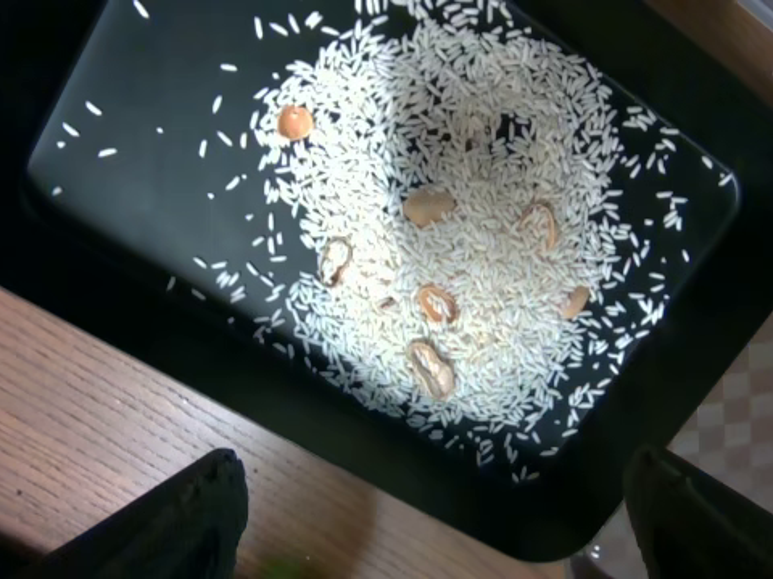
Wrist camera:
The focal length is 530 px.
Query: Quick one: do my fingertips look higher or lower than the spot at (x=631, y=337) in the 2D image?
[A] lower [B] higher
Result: A
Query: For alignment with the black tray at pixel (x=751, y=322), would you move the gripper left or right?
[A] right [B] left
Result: A
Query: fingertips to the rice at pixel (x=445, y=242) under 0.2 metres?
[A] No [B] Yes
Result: B
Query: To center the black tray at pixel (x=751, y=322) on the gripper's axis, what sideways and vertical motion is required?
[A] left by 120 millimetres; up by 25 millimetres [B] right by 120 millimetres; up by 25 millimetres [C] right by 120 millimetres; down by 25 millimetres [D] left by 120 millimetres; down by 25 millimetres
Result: C
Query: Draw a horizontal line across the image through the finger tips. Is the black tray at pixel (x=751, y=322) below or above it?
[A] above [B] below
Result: A
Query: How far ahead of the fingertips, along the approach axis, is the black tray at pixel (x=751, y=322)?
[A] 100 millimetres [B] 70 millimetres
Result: A
